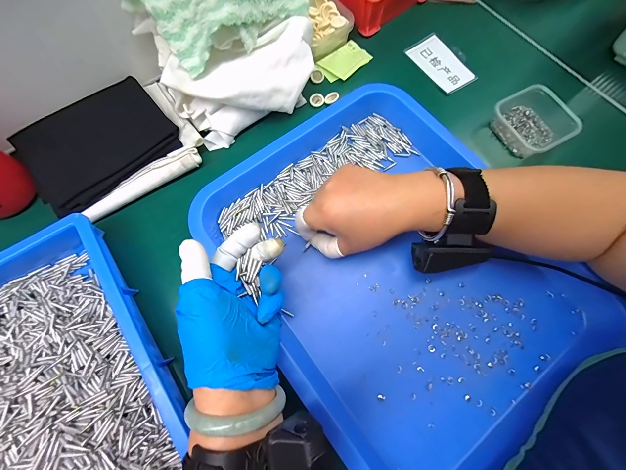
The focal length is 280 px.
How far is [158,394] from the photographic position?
0.738ft

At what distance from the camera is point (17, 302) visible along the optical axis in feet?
0.902

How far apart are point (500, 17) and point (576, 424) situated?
1.748 ft

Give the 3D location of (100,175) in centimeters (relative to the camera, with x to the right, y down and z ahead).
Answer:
(-24.0, -6.7, 31.1)

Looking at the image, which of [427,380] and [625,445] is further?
[427,380]

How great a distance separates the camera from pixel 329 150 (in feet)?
1.130

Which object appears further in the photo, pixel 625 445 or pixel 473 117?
pixel 473 117

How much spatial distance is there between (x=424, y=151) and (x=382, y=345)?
0.235 m

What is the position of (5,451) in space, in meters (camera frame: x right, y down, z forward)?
(-0.242, 0.171, 0.217)

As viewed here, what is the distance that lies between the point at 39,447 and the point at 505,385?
0.406 metres

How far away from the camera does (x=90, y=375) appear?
245 millimetres

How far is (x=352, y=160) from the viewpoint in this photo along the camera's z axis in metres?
0.340

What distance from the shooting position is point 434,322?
28.4cm

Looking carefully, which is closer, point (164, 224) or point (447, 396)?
point (447, 396)

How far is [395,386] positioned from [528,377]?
131 millimetres

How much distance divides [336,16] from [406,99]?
0.164m

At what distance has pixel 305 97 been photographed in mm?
371

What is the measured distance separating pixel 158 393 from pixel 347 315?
17.9cm

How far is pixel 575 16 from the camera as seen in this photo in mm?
444

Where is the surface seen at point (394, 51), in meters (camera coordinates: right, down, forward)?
(0.120, -0.270, 0.405)

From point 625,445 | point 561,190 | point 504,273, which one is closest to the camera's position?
point 625,445

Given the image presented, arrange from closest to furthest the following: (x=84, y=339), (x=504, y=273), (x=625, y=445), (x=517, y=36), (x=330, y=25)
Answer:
(x=625, y=445)
(x=84, y=339)
(x=504, y=273)
(x=330, y=25)
(x=517, y=36)

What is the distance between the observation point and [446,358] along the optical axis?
0.901ft
